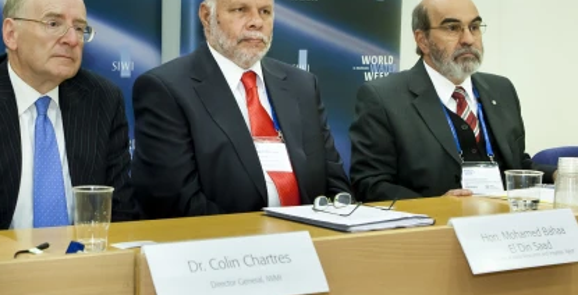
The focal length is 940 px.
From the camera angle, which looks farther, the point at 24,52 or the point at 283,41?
the point at 283,41

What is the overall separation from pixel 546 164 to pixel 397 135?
2.15 ft

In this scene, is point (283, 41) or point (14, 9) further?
point (283, 41)

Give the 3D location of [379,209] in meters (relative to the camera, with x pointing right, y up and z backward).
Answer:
(0.18, -0.12, -1.93)

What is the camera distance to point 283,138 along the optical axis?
9.64 ft

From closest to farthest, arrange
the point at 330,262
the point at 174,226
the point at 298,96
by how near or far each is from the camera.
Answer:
1. the point at 330,262
2. the point at 174,226
3. the point at 298,96

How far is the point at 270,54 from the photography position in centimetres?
422

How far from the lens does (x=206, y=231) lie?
1.75m

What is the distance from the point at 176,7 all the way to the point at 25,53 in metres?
1.52

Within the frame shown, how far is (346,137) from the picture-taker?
4491 mm

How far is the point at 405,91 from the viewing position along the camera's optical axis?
3.31 metres

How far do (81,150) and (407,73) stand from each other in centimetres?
129

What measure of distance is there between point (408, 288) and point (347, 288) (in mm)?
136

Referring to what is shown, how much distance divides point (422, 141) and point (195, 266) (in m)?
1.95

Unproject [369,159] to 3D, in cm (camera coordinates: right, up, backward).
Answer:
(27, -4, -327)

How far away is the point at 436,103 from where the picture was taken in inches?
130

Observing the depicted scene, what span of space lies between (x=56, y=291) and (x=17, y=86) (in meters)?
1.51

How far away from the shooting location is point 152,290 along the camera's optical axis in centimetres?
135

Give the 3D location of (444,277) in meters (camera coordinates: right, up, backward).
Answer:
(0.27, -0.23, -1.70)

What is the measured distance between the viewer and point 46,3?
2.74 meters

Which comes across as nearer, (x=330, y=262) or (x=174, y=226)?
(x=330, y=262)

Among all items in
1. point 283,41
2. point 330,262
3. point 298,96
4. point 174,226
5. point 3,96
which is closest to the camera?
point 330,262

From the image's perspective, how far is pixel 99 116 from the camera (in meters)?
2.71
